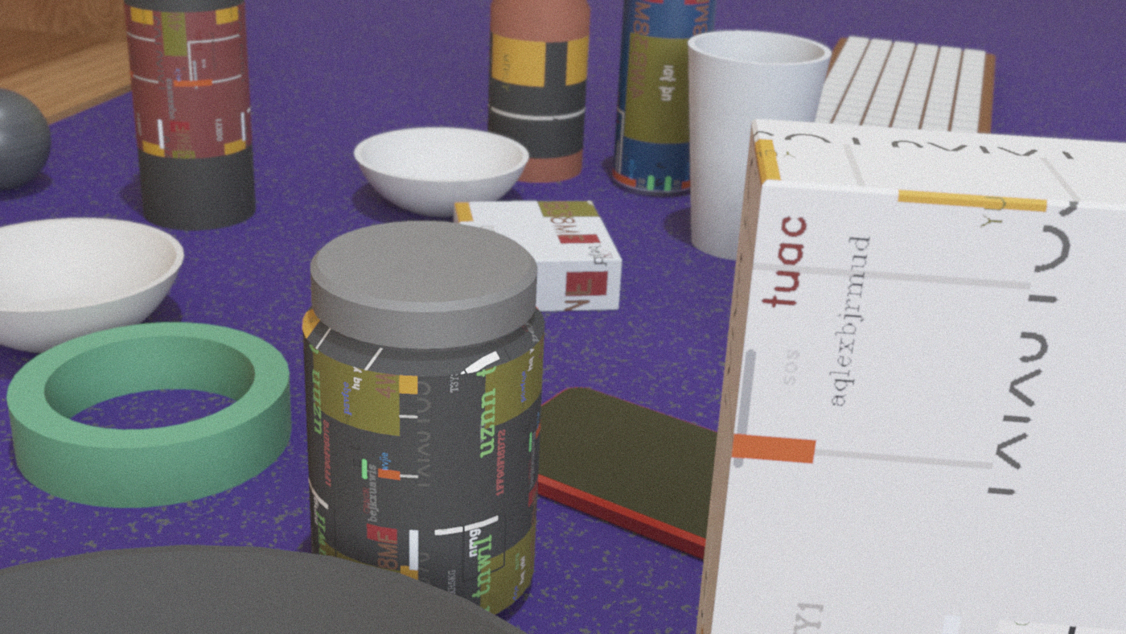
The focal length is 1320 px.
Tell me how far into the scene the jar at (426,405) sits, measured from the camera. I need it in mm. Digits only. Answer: 366
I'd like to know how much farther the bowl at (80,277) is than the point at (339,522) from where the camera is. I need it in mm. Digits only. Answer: 223
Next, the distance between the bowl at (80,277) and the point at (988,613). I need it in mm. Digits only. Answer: 473
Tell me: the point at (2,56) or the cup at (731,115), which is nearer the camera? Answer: cup at (731,115)
